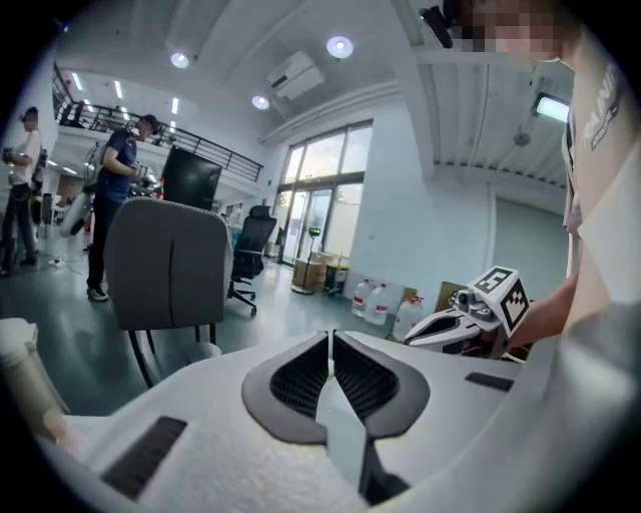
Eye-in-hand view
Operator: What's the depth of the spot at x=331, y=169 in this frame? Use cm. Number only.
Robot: 377.5
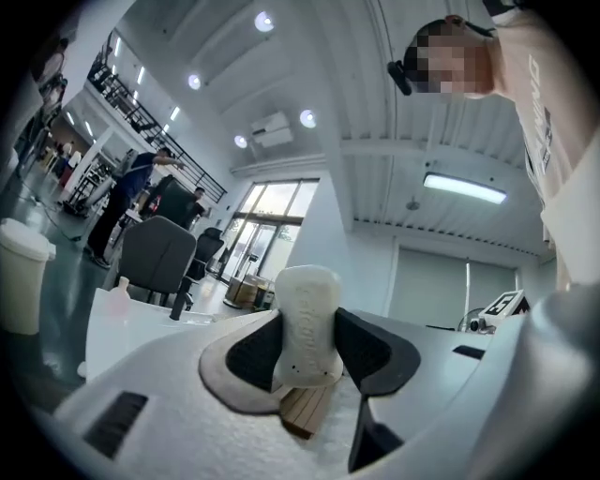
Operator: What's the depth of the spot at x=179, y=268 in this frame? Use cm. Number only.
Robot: 69.0
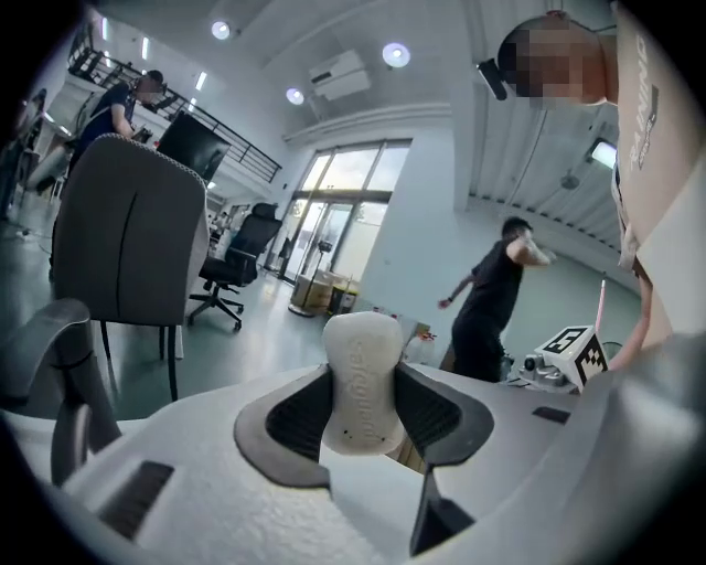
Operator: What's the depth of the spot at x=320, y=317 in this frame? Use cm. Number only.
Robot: 251.4
